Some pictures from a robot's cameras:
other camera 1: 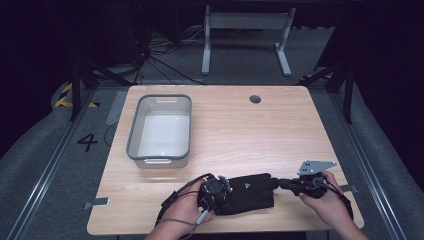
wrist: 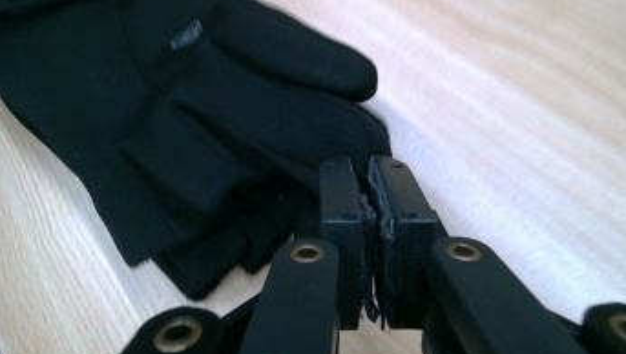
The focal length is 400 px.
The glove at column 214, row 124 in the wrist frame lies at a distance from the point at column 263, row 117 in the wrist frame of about 2 cm.
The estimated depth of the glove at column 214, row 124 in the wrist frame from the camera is 15 cm.
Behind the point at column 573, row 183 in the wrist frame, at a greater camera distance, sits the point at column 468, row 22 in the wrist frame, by 3 cm.
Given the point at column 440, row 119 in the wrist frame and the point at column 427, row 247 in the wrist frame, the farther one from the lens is the point at column 440, row 119 in the wrist frame.
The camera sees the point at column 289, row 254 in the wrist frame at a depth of 7 cm.
